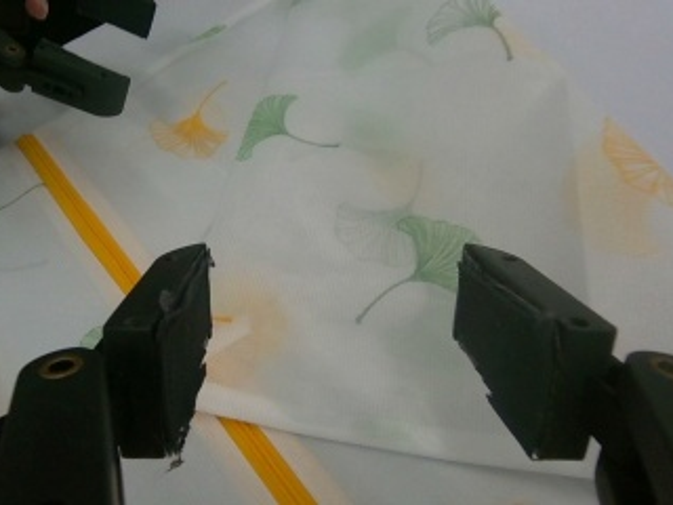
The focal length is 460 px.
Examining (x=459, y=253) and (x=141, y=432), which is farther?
(x=459, y=253)

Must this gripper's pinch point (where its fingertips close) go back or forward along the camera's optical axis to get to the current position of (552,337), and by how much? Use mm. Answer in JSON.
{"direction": "back", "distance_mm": 39}

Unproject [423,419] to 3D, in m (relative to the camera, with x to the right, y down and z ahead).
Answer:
(0.031, 0.060, 0.168)

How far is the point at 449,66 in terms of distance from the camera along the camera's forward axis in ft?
0.894

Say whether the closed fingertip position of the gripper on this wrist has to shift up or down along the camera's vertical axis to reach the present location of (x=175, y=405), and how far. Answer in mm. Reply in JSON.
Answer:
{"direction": "down", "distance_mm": 18}

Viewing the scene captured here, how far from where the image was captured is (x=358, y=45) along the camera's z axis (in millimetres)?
290

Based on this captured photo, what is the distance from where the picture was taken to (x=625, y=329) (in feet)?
0.594

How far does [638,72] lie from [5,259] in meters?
0.347

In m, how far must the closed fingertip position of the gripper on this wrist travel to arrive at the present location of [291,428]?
0.082

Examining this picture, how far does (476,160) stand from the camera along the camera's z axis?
23.1cm

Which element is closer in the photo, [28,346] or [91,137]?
[28,346]

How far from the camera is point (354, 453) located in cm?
16.3

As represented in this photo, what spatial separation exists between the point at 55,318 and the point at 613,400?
0.214 m

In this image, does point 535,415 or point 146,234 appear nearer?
point 535,415

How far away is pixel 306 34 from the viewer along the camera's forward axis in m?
0.300

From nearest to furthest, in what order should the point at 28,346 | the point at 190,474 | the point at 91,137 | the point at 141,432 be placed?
the point at 141,432 → the point at 190,474 → the point at 28,346 → the point at 91,137

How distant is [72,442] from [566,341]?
0.069 meters

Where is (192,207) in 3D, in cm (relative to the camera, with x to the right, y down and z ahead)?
(-7.4, -2.3, 23.0)

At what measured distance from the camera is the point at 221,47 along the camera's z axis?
0.301m

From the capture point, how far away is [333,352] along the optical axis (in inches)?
7.22

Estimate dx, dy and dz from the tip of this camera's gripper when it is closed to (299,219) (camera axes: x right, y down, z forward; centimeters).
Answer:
(-1.7, -2.2, 10.7)

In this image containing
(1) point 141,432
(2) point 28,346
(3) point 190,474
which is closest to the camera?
(1) point 141,432

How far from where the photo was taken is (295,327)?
190 millimetres

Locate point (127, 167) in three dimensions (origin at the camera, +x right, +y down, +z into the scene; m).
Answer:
(-0.118, -0.048, 0.248)

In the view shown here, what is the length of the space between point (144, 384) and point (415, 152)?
197 mm

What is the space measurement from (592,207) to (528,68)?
0.326 feet

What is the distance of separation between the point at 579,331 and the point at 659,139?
209 millimetres
